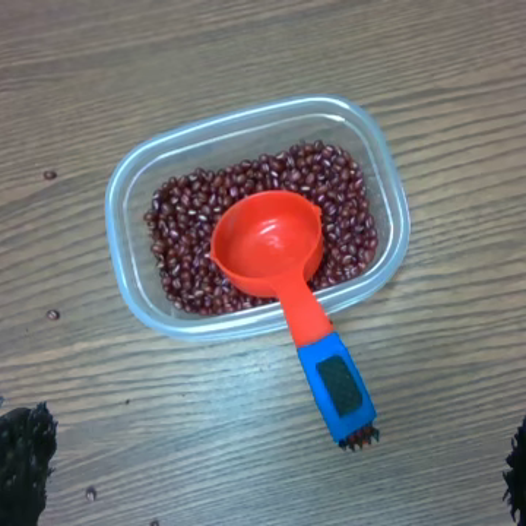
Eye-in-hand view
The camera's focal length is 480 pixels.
Input: The red scoop at pixel x=268, y=244 sideways from the fingers: how far?
Output: left 1.4 cm
Input: remaining TCP advance to the red scoop at pixel x=268, y=244?
Output: 19.8 cm
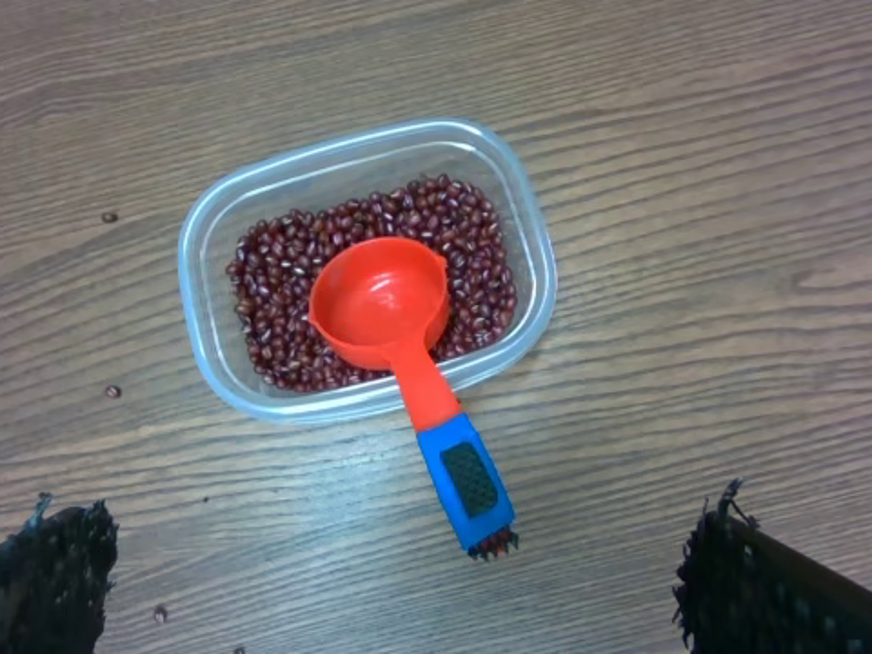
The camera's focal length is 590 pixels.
Input: The red scoop at pixel x=384, y=307 sideways from the fingers: how far?
Output: left 1.2 cm
Input: remaining TCP advance to the red scoop at pixel x=384, y=307?
Output: 19.6 cm
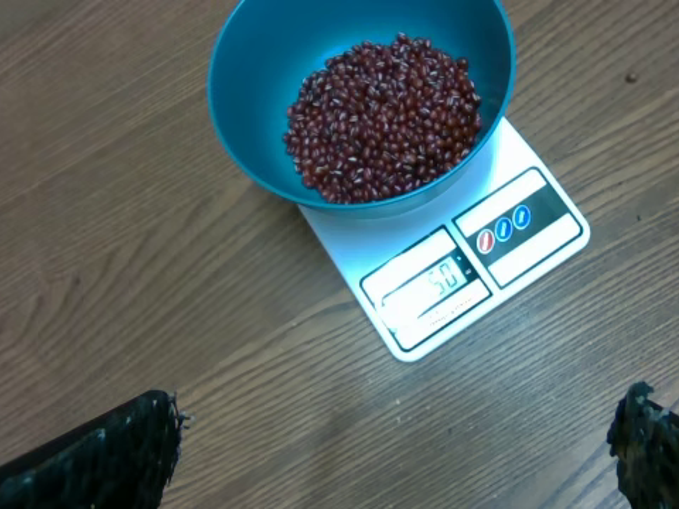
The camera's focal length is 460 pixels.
Input: The blue bowl at pixel x=253, y=85 sideways from the fingers: how far?
Output: left 9.3 cm
Input: remaining TCP advance to the blue bowl at pixel x=253, y=85?
Output: 23.3 cm
